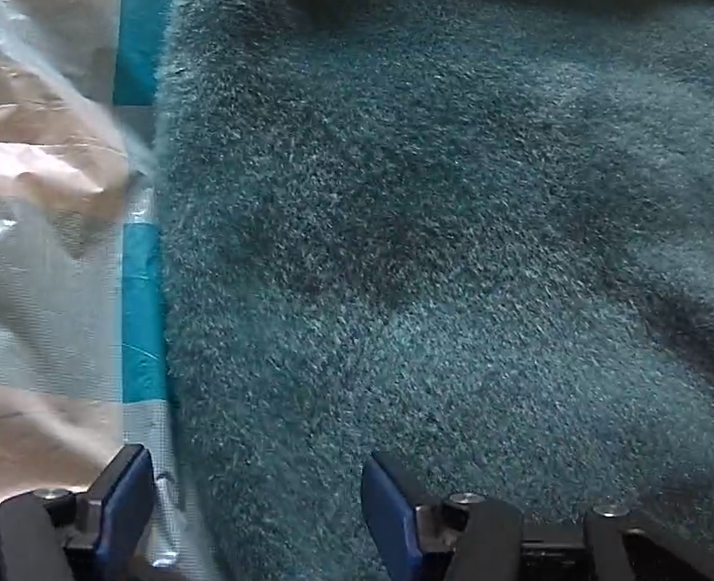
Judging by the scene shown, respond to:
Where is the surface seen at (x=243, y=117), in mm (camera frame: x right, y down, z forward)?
(-36, -57, 213)

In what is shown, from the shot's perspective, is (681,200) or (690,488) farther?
(681,200)

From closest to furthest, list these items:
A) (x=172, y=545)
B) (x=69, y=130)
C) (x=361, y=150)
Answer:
1. (x=172, y=545)
2. (x=69, y=130)
3. (x=361, y=150)

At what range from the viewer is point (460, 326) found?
0.209 meters

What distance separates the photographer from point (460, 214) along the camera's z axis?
0.225 m

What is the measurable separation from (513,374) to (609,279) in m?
0.057

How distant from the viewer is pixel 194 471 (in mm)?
161

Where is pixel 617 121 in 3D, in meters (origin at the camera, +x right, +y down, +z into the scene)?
(0.111, -0.070, 0.260)

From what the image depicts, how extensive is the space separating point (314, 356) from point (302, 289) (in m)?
0.022

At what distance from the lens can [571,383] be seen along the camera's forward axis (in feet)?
0.676

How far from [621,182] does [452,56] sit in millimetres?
82

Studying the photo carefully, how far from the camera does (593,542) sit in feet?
0.283

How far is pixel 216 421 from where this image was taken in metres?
0.166

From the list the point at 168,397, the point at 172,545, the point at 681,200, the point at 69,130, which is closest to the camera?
the point at 172,545

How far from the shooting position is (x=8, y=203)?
0.538 feet

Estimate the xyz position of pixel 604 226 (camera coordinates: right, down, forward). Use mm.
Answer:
(93, -24, 236)

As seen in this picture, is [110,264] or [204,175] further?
[204,175]

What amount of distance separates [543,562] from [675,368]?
0.493 ft

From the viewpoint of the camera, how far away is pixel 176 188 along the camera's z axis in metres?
0.195

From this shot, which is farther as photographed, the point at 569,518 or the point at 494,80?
the point at 494,80

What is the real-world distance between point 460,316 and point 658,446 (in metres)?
0.080

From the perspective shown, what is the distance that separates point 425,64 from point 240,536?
0.181m

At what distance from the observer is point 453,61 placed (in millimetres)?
250
